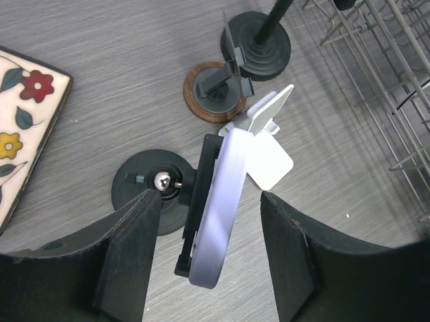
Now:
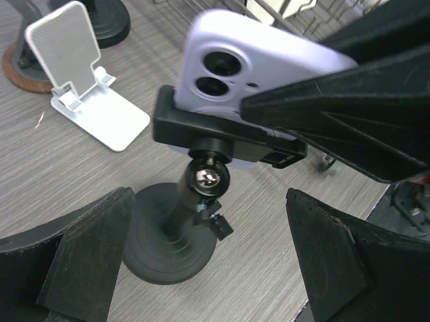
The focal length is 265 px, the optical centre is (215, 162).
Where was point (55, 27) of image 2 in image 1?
[270, 107]
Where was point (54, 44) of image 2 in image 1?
[262, 117]
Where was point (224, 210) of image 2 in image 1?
hidden
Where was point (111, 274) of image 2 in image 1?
on the gripper
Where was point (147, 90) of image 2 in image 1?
[293, 132]
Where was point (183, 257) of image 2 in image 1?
hidden
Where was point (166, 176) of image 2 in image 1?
hidden
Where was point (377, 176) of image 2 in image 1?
moved
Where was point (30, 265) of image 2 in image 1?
on the gripper
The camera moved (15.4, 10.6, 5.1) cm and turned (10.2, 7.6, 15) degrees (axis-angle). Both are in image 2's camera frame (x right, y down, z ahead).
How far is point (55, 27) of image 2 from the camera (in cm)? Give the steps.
Same point in image 1: (270, 107)
Lens distortion: small
Without the rotation = (270, 107) rotated by (-10.2, -7.6, -15) degrees = (224, 148)
Parallax in x = 224 − 55 = 169 px
Pixels from centre = 224 − 215 = 9 px
Depth = (focal length × move right − pixels from centre × move ahead) ÷ parallax = (265 × 15.4 − 9 × 5.1) ÷ 169 = (4081 − 45.9) ÷ 169 = 4035.1 ÷ 169 = 23.9 cm
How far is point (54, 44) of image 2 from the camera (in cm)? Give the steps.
Same point in image 1: (262, 117)
Lens distortion: small
Without the rotation = (262, 117) rotated by (-10.2, -7.6, -15) degrees = (219, 159)
Parallax in x = 219 − 54 = 165 px
Pixels from centre = 219 − 215 = 4 px
Depth = (focal length × move right − pixels from centre × move ahead) ÷ parallax = (265 × 15.4 − 4 × 5.1) ÷ 165 = (4081 − 20.4) ÷ 165 = 4060.6 ÷ 165 = 24.6 cm
